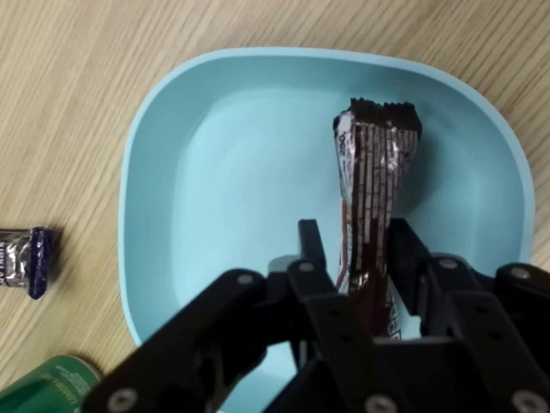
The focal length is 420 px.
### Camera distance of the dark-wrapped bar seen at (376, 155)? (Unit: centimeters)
15.4 centimeters

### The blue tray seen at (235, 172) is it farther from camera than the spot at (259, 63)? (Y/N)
Y

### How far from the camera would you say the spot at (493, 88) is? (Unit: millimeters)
178 millimeters

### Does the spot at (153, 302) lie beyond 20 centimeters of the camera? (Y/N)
Y

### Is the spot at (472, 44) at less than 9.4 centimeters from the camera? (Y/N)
N

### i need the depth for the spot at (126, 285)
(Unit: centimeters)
22.4 centimeters

